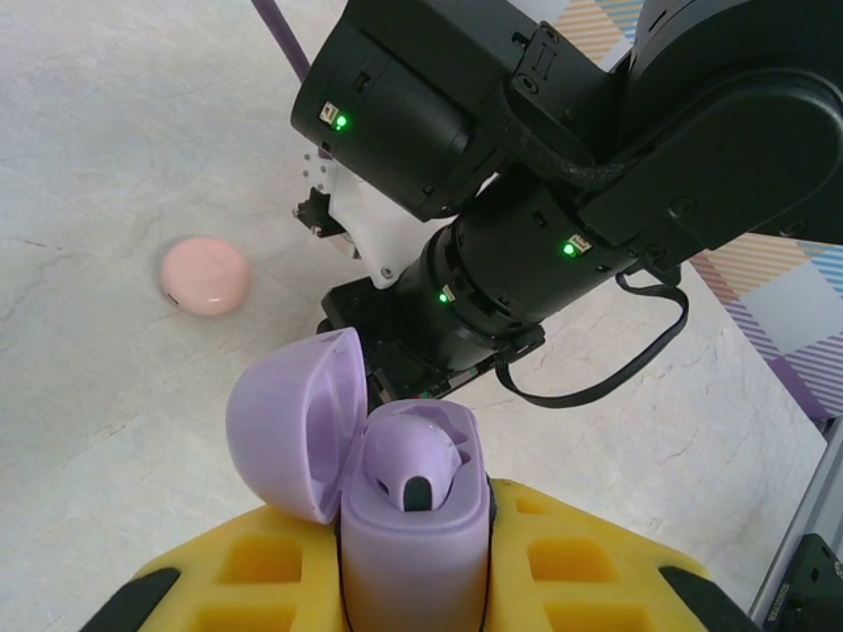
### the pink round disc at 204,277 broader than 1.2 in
yes

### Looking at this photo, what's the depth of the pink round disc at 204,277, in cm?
about 29.6 cm

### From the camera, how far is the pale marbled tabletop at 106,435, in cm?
about 25.4 cm

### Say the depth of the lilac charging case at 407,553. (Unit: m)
about 0.061 m

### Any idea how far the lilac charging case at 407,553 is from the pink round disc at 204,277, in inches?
about 10.6 in

